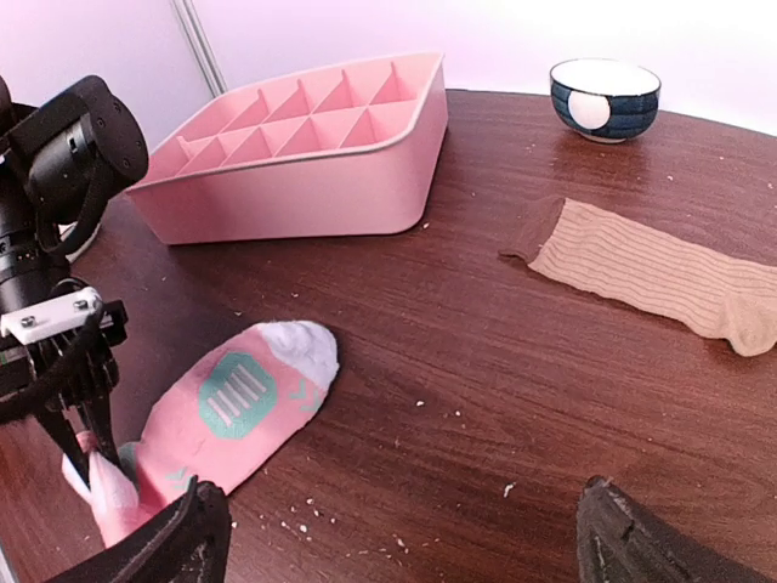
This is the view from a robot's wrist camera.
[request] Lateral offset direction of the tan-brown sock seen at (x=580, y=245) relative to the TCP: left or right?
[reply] right
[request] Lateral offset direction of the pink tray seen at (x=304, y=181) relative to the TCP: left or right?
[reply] left
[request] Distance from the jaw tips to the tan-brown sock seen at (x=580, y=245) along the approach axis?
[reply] about 7 inches
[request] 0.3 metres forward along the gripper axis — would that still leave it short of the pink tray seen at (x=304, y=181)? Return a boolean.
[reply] false
